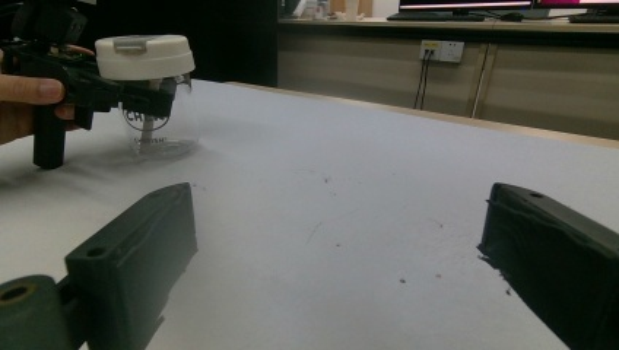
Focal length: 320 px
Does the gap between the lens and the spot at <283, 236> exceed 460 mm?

no

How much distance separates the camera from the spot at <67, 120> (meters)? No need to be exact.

0.29 m

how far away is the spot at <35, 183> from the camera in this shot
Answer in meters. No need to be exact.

0.29 m

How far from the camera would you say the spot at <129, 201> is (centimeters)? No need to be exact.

26 cm

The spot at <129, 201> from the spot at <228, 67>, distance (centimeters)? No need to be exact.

116 cm

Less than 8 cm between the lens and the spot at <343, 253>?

no

